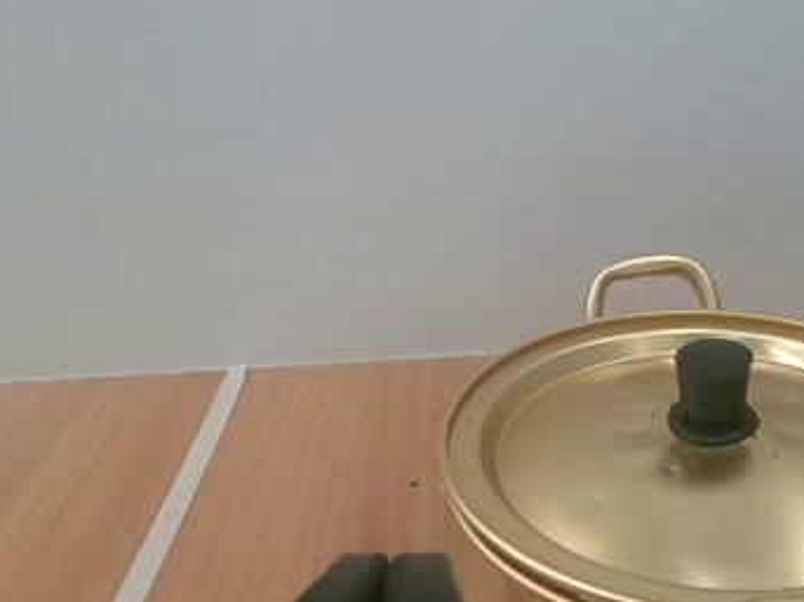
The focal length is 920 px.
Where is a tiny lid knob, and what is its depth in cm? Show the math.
Position in the image: (715, 391)
Edges: (713, 339), (713, 447)
Span in pixels = 447 − 339 = 108 px
Real span ≈ 3.3 cm
Depth = focal length × real span / span in pixels = 920 × 3.3 / 108 = 28.1 cm
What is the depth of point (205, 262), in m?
0.480
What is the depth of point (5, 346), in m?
0.504
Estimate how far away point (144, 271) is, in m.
0.482
